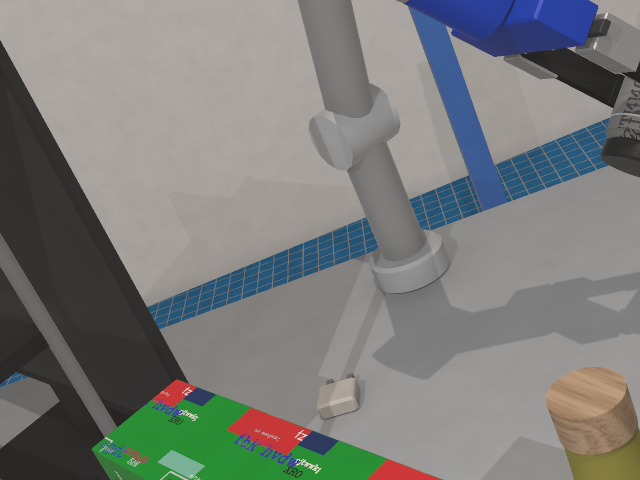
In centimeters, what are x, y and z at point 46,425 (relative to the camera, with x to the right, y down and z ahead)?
(-31.7, 21.5, 114.4)

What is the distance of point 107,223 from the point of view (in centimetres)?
304.2

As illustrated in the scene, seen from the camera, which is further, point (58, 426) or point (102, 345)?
point (58, 426)

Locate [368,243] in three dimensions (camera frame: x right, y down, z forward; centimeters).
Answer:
(14.5, 1.0, 294.4)

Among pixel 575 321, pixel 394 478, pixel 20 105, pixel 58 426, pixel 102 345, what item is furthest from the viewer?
pixel 58 426

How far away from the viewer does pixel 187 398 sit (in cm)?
46.4

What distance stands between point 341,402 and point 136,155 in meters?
2.141

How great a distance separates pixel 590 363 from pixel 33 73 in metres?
2.311

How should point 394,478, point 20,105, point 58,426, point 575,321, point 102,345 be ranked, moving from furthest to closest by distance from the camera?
point 58,426 > point 575,321 > point 102,345 > point 20,105 > point 394,478

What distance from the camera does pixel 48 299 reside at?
896mm

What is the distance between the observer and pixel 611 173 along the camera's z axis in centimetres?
116.5

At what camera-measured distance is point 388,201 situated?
3.517ft

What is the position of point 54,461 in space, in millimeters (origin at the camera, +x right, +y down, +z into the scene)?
(-287, 239, 1065)

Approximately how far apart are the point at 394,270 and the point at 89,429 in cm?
37.8

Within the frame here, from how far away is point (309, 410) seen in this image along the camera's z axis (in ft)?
3.213

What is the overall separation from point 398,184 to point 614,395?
0.729 metres

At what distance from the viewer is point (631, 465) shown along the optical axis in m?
0.364

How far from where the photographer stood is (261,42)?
2.863m

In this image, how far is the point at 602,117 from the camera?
3.052 meters

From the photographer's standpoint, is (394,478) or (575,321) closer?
(394,478)

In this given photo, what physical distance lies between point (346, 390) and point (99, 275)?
0.287m

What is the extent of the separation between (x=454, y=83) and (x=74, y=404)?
1.423 meters

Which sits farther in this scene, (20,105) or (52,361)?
(52,361)
